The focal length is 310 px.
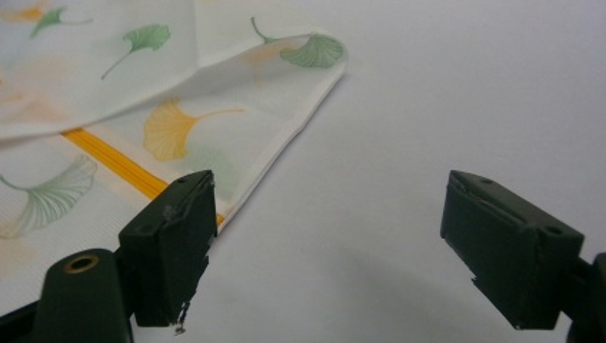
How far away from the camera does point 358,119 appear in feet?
0.61

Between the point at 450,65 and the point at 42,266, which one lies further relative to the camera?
the point at 450,65

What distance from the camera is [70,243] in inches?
6.11

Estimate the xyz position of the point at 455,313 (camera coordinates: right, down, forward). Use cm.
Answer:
(6.1, 5.7, 12.4)

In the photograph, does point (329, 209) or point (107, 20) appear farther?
point (107, 20)

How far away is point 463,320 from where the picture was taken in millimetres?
122

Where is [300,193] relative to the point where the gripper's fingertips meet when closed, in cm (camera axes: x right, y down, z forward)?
(-1.0, 0.5, 4.8)

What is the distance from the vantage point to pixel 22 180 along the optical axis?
0.593 feet

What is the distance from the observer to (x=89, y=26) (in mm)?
281

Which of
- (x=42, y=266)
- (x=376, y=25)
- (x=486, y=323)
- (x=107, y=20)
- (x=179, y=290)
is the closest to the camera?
(x=179, y=290)

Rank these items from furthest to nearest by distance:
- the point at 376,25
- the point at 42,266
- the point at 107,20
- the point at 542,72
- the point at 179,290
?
the point at 107,20 → the point at 376,25 → the point at 542,72 → the point at 42,266 → the point at 179,290

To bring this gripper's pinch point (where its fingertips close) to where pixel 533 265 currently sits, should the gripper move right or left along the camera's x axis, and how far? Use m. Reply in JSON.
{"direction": "right", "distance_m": 0.039}

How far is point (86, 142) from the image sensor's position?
193mm

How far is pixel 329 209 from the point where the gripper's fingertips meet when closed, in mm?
43

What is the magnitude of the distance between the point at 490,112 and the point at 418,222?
0.09 meters

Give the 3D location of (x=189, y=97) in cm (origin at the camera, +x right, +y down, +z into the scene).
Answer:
(-7.6, -4.9, 20.8)

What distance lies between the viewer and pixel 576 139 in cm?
16.8

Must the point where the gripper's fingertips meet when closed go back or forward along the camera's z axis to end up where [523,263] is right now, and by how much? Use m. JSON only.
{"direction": "back", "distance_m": 0.047}

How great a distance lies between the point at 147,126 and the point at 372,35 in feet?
0.56

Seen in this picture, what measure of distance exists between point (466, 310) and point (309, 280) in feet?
0.21

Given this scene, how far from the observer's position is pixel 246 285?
136 millimetres

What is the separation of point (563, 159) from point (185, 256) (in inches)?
7.43

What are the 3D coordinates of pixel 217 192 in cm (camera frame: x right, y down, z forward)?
(-4.4, 1.1, 16.2)

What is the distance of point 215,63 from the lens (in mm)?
222

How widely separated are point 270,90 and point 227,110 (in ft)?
0.10

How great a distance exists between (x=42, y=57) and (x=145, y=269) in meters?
0.29

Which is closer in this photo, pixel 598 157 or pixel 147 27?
pixel 598 157
